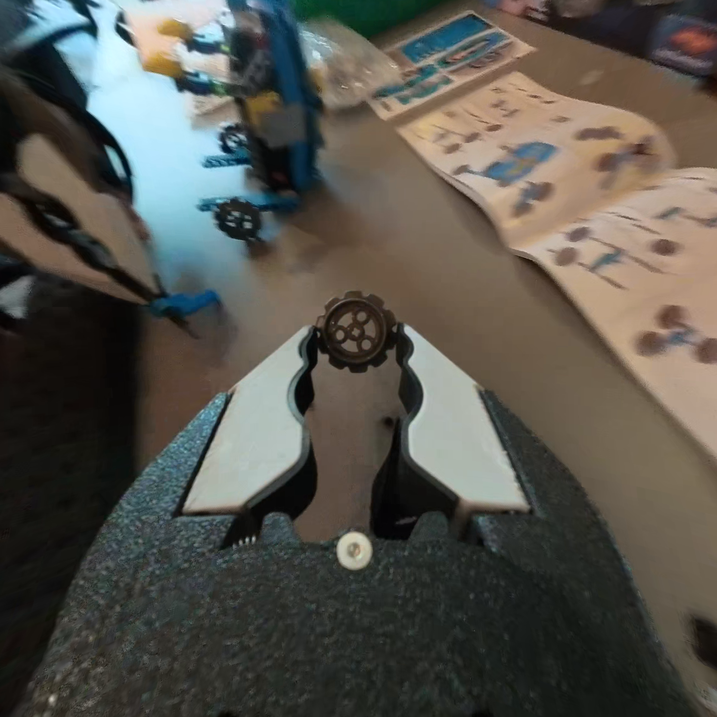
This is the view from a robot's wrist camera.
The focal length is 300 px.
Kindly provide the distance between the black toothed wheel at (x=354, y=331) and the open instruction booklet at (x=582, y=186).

As the crow flies, the black toothed wheel at (x=354, y=331) to the open instruction booklet at (x=582, y=186) is 20.3 cm.

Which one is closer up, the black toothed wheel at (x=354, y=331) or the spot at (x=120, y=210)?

Looking at the black toothed wheel at (x=354, y=331) and the spot at (x=120, y=210), the camera sits closer to the black toothed wheel at (x=354, y=331).

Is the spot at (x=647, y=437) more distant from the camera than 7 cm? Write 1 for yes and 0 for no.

1

